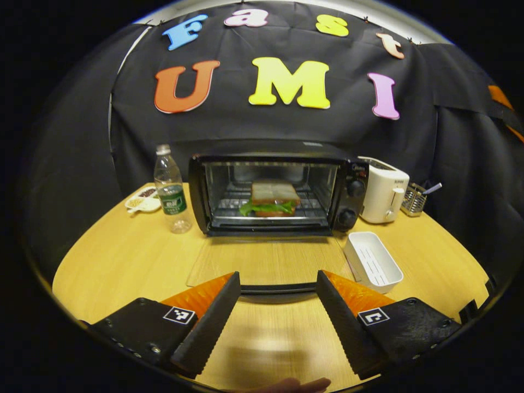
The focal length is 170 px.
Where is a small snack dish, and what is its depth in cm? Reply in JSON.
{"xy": [377, 273], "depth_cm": 25.0}
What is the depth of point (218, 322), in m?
0.077
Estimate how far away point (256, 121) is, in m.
0.590
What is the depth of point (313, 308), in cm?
21.4
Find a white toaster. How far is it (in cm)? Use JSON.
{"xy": [387, 183], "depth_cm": 34.8}
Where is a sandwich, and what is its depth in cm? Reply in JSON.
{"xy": [273, 202], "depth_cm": 33.1}
